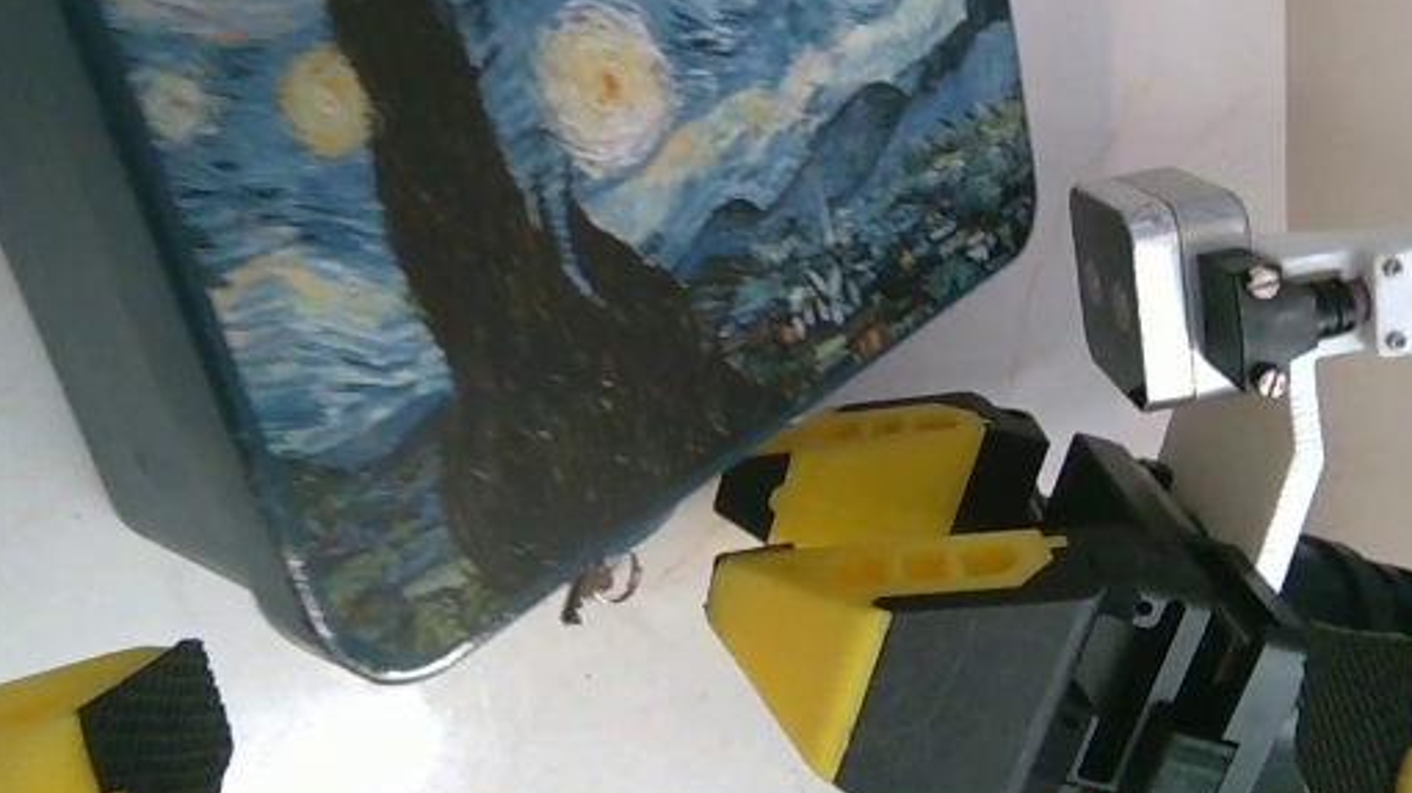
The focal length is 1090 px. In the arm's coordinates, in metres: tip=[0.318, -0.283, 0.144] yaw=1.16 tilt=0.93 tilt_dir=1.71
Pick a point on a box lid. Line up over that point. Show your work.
Box lid: at (545, 51)
Where the gripper would land: (438, 597)
Offset right in the image ~ 0.015 m
Offset up in the image ~ 0.065 m
Image right, in the arm's axes = (cos(yaw), sin(yaw)) = (cos(1.16), sin(1.16)) = (0.399, 0.917)
Image up, in the arm's axes = (-sin(yaw), cos(yaw)) = (-0.917, 0.399)
Move = offset right * image right + offset up * image up = 0.015 * (0.399, 0.917) + 0.065 * (-0.917, 0.399) = (-0.054, 0.040) m
Goal = tip + move = (0.318, -0.283) + (-0.054, 0.040) = (0.264, -0.243) m
Distance to move = sqrt((-0.054)**2 + 0.040**2) = 0.067 m
Lined up before the move (within 0.02 m)? 0.067 >= 0.02, so no
